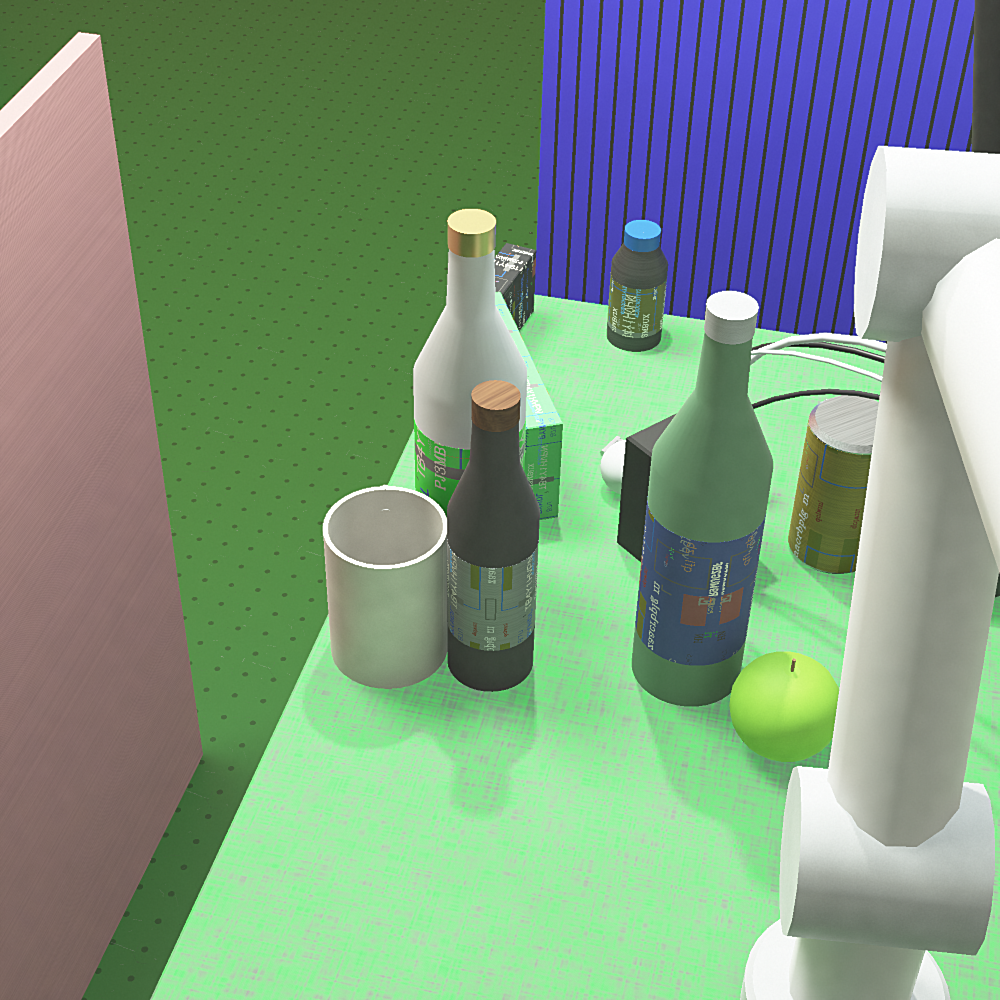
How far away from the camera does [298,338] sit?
109.38 inches

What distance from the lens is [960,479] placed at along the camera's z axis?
766 millimetres

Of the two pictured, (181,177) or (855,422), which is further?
(181,177)

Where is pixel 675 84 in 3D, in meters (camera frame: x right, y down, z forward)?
(0.176, -0.416, 1.695)

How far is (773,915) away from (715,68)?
0.942 metres

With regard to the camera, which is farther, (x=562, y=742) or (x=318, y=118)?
(x=318, y=118)

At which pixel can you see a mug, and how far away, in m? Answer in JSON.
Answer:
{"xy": [388, 601], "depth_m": 1.104}

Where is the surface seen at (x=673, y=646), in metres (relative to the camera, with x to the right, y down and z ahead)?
(0.115, 0.097, 1.117)

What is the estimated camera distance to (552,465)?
1260 mm

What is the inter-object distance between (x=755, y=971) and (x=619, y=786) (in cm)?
17.8

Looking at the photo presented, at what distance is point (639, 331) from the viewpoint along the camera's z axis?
4.759 ft

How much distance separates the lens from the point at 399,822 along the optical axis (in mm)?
1070

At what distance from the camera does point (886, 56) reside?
162.5 centimetres

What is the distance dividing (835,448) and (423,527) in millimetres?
292

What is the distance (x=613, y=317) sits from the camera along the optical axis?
1.454 m

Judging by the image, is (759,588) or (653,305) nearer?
(759,588)

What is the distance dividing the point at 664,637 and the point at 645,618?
0.019 metres

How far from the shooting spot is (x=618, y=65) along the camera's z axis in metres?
1.697
